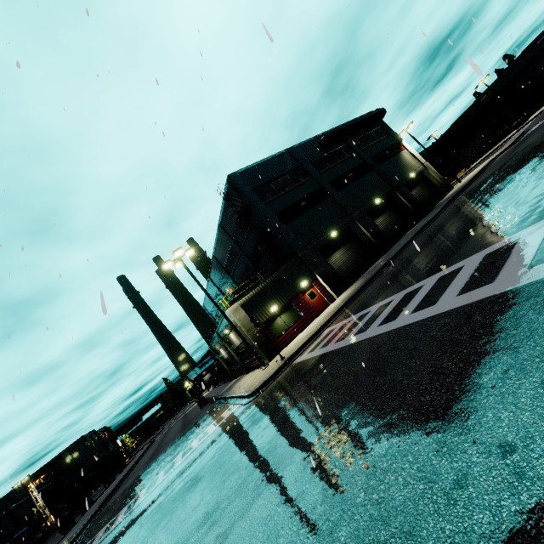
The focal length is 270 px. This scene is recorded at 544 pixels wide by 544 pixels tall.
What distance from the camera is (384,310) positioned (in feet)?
30.7

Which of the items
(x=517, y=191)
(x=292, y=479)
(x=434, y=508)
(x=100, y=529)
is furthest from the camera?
(x=100, y=529)

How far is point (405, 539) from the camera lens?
233 centimetres

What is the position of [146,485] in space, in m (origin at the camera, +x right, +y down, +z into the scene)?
(-6.80, 11.59, 14.75)

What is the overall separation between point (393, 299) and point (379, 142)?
31837 millimetres

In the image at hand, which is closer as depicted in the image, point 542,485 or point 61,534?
point 542,485

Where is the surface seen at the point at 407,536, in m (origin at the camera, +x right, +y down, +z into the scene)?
(1.16, 2.27, 2.33)

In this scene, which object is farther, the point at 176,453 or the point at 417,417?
the point at 176,453

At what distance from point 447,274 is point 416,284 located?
5.22ft

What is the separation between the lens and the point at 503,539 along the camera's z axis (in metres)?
1.85

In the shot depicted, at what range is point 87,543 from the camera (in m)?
12.9

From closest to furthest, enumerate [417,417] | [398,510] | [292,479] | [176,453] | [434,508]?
[434,508], [398,510], [417,417], [292,479], [176,453]

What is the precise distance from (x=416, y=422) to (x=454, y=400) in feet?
1.78

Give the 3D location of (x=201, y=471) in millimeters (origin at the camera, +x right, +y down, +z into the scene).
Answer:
(-2320, 6595, 9000)

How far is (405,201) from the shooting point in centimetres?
3097

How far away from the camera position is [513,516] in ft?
6.30

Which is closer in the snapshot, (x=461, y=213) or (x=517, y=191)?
(x=517, y=191)

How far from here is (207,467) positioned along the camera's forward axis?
8.91m

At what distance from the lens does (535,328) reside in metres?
3.33

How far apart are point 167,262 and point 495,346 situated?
18611 mm

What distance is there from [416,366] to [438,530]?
8.94ft

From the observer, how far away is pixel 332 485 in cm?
361

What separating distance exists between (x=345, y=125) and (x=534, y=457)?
117 feet
